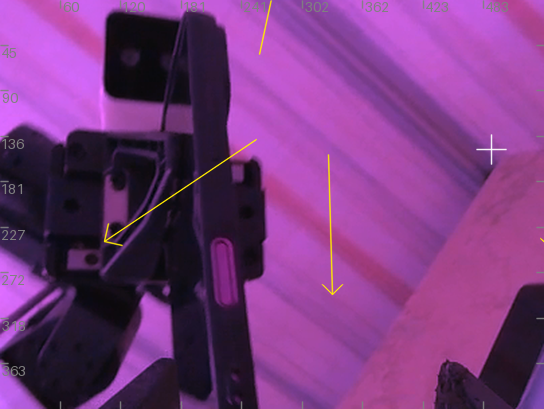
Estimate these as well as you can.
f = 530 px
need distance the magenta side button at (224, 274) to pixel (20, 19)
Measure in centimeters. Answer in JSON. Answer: {"result_cm": 75.6}
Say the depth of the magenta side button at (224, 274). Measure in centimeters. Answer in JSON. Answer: {"result_cm": 13.2}
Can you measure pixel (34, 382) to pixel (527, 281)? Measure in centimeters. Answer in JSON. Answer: {"result_cm": 51.3}
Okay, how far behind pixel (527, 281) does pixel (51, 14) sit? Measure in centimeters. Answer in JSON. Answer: {"result_cm": 16.8}
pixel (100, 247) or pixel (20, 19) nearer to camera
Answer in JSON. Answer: {"result": "pixel (100, 247)"}
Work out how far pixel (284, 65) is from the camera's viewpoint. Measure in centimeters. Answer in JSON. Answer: {"result_cm": 83.0}
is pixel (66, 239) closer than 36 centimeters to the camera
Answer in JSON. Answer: {"result": true}
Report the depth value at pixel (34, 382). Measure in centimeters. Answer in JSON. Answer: {"result_cm": 33.0}
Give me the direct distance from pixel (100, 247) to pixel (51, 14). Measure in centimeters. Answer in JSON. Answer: {"result_cm": 63.3}
